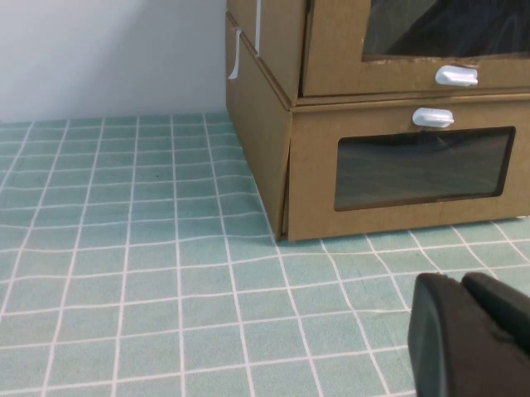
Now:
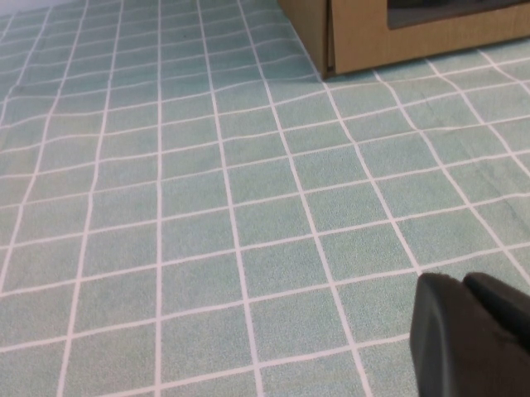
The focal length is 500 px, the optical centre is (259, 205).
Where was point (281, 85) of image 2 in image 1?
[240, 243]
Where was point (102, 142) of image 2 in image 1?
[68, 286]
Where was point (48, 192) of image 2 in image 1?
[11, 337]
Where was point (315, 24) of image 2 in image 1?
[273, 196]
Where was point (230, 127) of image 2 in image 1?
[190, 283]
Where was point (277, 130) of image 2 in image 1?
[231, 291]
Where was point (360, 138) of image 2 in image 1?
[303, 310]
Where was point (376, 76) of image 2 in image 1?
[322, 245]
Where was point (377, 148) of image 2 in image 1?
[317, 323]
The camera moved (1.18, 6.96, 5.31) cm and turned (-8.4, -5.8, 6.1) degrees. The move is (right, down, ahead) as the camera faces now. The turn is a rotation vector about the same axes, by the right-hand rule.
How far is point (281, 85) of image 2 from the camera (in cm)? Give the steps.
In image 1: (240, 243)
Lens distortion: small
With the camera's turn undone = (240, 243) rotated by (8.4, 5.8, -6.1) degrees = (291, 169)
Disparity in y = 169 - 85 = 84 px
Pixels from centre = 169 - 205 = -36 px
Depth = (focal length · move down - pixels from centre · move ahead) / disparity = (500 · 6.96 - (-36) · 5.31) / 84 = (3480 - (-191.16)) / 84 = 3671.16 / 84 = 43.7 cm
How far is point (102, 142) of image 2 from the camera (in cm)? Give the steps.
In image 1: (68, 286)
Lens distortion: small
With the camera's turn undone = (68, 286) rotated by (8.4, 5.8, -6.1) degrees = (132, 227)
Disparity in y = 227 - 142 = 85 px
Pixels from centre = 227 - 205 = 22 px
Depth = (focal length · move down - pixels from centre · move ahead) / disparity = (500 · 6.96 - 22 · 5.31) / 85 = (3480 - 116.82) / 85 = 3363.18 / 85 = 39.6 cm
